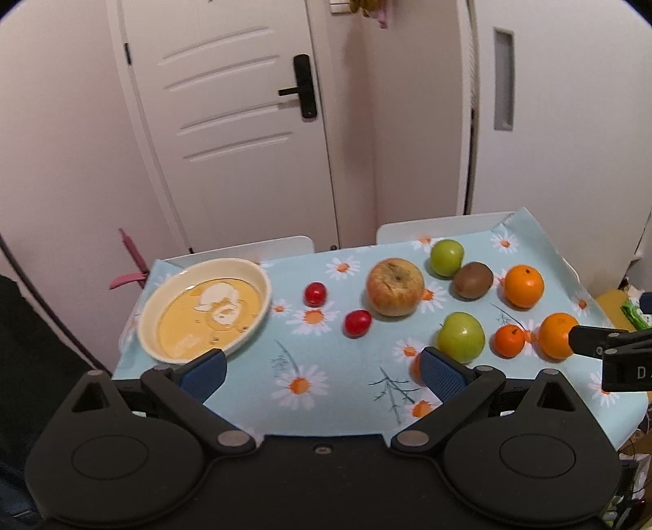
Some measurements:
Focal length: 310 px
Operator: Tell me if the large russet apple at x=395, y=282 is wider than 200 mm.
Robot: no
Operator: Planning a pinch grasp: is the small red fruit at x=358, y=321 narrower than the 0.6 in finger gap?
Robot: no
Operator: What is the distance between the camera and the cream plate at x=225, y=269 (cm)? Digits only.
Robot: 47.1
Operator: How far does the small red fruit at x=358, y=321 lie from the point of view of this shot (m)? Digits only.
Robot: 0.354
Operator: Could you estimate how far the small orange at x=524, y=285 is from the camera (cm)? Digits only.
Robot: 33.7
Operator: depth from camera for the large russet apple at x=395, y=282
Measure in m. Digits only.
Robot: 0.350
